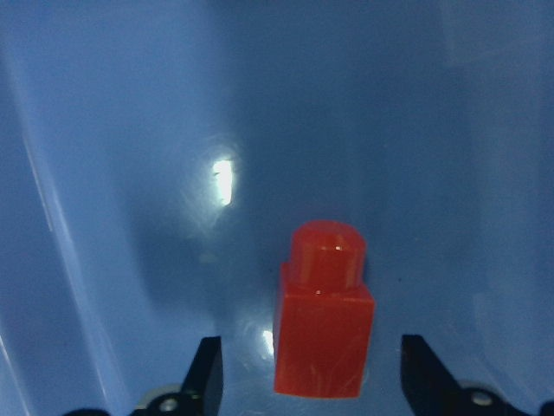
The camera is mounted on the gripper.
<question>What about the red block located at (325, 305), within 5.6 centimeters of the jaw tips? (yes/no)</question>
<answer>yes</answer>
